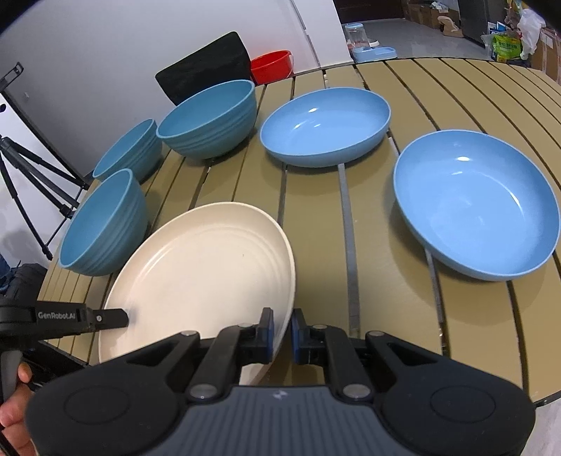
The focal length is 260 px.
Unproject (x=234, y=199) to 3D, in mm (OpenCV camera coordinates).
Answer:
(-52, -58, 272)

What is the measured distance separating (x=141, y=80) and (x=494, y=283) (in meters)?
2.195

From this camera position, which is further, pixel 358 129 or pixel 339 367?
pixel 358 129

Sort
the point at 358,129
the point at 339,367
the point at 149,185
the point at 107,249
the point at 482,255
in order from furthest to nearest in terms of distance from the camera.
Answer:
the point at 149,185, the point at 358,129, the point at 107,249, the point at 482,255, the point at 339,367

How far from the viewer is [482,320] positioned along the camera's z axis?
128 millimetres

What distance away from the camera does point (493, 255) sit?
0.458 ft

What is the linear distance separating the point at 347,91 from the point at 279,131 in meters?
0.097

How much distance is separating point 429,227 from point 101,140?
2710 mm

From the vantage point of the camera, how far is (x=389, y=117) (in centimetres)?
20.6

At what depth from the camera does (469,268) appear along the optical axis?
12.2 cm

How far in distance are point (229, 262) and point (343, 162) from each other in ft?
0.439

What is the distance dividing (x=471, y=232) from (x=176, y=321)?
0.230 meters

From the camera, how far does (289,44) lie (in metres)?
1.239

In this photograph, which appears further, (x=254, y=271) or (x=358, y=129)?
(x=358, y=129)

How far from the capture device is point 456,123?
22.1 centimetres

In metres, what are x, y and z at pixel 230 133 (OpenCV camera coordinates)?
(-0.061, -0.141, 0.281)

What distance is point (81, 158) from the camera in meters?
2.020

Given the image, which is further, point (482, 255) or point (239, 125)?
point (239, 125)

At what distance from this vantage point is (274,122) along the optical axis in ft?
0.913

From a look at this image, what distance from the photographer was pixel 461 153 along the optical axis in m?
0.175

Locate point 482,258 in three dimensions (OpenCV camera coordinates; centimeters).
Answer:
(13.9, 0.3, 14.3)

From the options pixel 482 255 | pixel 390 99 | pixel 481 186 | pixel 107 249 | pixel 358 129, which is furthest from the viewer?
pixel 390 99

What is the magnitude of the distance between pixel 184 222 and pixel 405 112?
27.9cm
